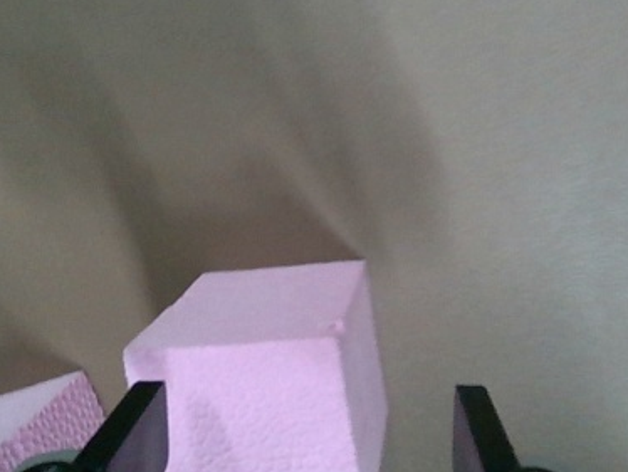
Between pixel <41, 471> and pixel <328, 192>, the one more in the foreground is pixel <41, 471>.
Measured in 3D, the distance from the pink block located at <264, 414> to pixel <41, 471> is 6.5 cm.
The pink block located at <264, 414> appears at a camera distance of 17.2 cm.
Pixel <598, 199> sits 20.7 cm from the camera.
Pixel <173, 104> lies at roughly 22.2 cm from the camera.
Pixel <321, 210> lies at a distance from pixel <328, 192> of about 0.7 cm.
